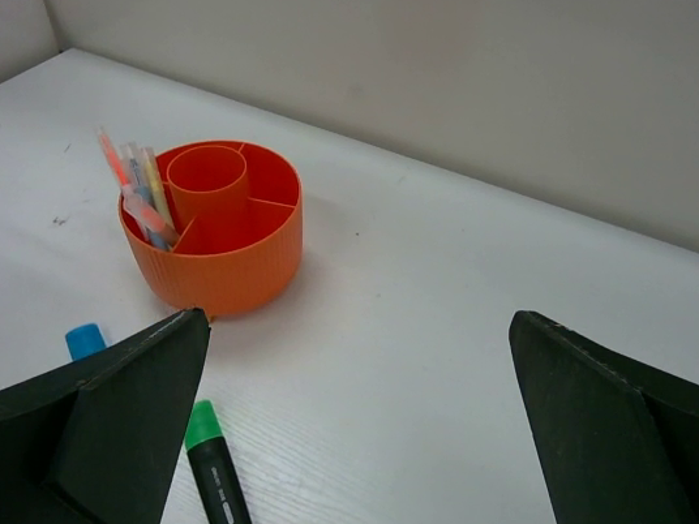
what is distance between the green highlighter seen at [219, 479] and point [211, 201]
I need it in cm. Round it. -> They're about 20cm apart.
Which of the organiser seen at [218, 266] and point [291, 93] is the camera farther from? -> Point [291, 93] is further away.
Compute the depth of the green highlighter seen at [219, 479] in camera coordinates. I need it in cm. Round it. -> Somewhere near 35cm.
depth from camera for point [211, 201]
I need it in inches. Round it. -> Point [211, 201] sits about 15in away.
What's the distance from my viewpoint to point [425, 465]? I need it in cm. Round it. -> It's 37cm away.
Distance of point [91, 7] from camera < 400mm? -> No.
